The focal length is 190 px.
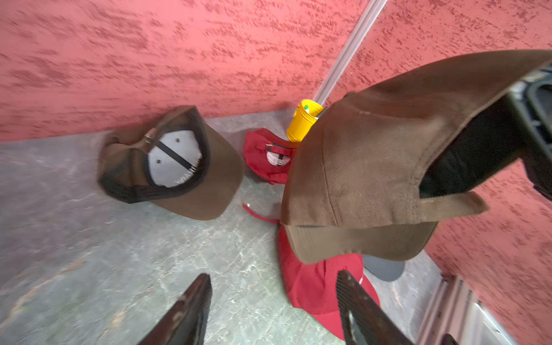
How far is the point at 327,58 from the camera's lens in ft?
2.22

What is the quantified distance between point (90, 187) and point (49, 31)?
0.754ft

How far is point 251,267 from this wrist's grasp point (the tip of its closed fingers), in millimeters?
314

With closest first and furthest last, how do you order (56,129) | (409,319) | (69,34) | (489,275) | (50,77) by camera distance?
(69,34)
(50,77)
(56,129)
(409,319)
(489,275)

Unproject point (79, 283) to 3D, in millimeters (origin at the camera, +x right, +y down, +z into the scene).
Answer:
(-277, 149, 275)

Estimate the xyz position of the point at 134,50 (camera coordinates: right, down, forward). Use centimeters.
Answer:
(-25.6, -20.8, 35.5)

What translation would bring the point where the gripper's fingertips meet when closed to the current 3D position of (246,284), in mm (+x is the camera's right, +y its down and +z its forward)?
(-51, 145, 263)

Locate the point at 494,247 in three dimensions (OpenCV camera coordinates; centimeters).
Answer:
(59.6, 19.4, 52.2)

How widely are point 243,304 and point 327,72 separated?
743mm

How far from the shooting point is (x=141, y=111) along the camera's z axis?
45.2 cm

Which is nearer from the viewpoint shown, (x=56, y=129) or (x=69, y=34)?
(x=69, y=34)

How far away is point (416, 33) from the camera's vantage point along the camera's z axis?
54.7cm

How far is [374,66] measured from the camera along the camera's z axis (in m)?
0.65

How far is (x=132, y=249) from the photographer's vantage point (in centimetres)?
32.2

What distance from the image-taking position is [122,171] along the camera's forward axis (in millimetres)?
342

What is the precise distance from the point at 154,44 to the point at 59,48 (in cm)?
13.3

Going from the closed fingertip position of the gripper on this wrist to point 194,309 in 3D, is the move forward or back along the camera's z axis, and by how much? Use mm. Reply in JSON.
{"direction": "back", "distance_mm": 19}

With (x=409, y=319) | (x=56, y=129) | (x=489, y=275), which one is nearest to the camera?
(x=56, y=129)

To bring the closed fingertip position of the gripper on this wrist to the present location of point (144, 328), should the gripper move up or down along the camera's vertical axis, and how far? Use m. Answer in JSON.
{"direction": "down", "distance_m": 0.159}

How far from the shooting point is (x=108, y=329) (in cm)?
26.1

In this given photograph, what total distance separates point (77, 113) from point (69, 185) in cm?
14.0

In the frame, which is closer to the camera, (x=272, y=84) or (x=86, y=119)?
(x=86, y=119)

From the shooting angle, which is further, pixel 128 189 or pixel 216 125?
pixel 216 125

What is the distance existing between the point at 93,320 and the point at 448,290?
2.687 feet

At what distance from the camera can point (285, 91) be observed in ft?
2.22

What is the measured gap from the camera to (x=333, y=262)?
32.8 cm

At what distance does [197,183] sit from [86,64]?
266mm
